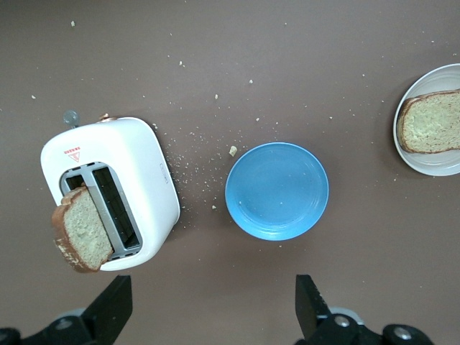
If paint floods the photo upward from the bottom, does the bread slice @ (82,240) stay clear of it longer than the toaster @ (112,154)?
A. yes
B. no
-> B
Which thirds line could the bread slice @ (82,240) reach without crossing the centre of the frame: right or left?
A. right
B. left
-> B
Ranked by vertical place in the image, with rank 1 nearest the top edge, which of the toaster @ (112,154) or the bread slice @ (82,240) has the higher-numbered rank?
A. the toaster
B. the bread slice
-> B
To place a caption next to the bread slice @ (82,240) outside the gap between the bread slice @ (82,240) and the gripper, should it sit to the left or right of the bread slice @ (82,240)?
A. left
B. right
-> A
